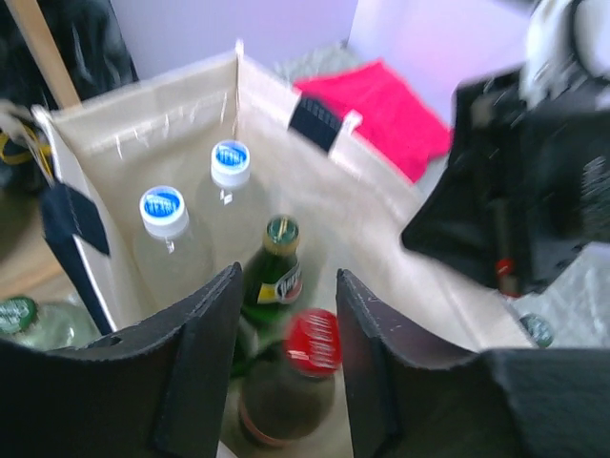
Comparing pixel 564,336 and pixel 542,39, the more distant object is pixel 564,336.
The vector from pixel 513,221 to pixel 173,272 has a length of 23.3 cm.
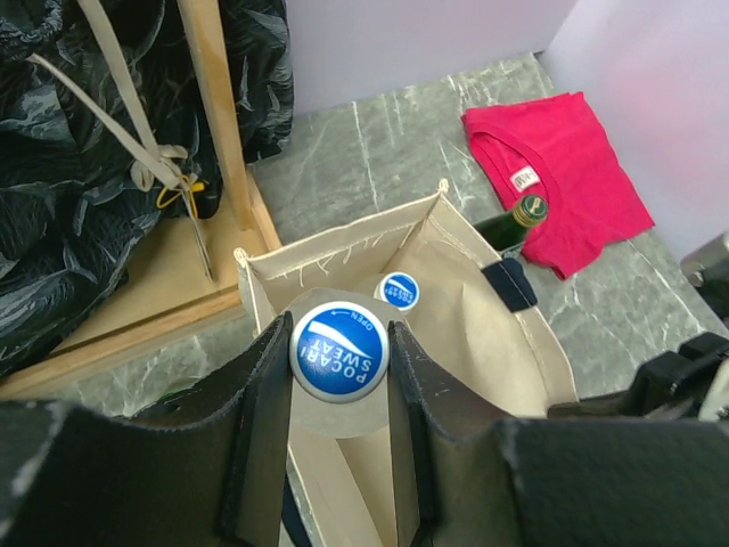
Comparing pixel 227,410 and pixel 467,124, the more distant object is pixel 467,124.
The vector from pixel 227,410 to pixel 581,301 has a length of 59.9 cm.
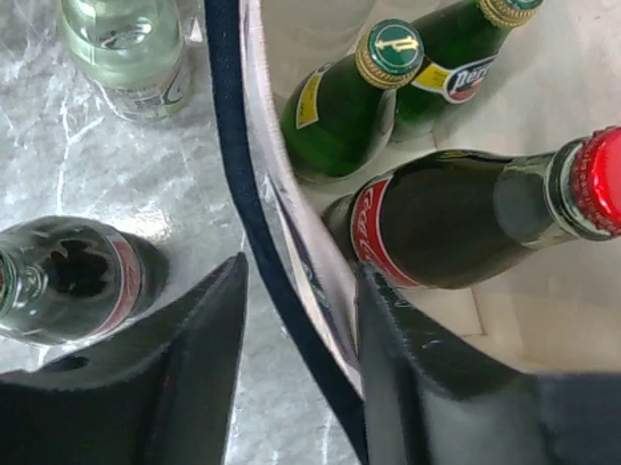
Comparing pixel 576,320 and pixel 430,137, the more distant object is pixel 430,137.
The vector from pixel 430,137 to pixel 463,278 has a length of 22.1 cm.
